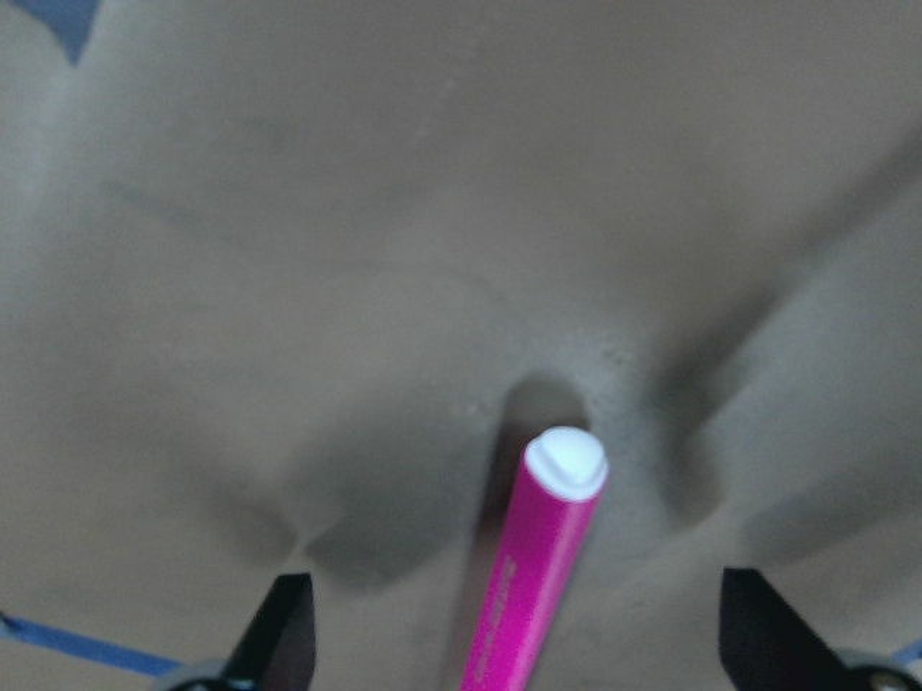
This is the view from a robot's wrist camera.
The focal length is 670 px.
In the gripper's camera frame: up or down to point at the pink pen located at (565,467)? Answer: It has to go up to point at the pink pen located at (565,467).
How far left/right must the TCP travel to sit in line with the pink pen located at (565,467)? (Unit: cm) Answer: 0.6 cm to the right, approximately.
